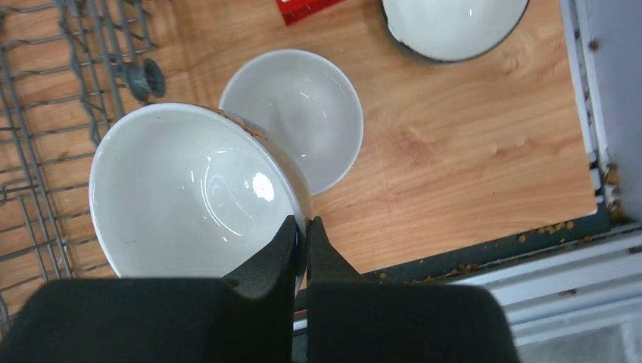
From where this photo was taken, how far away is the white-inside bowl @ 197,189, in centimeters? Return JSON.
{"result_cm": 19.2}
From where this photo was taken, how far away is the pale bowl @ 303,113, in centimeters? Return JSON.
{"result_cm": 28.3}
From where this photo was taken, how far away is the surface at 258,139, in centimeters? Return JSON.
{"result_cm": 13.0}
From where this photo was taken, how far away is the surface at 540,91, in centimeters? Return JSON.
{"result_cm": 30.6}
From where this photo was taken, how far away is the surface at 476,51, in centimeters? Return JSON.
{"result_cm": 25.2}
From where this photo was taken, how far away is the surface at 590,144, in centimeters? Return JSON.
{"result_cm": 32.7}
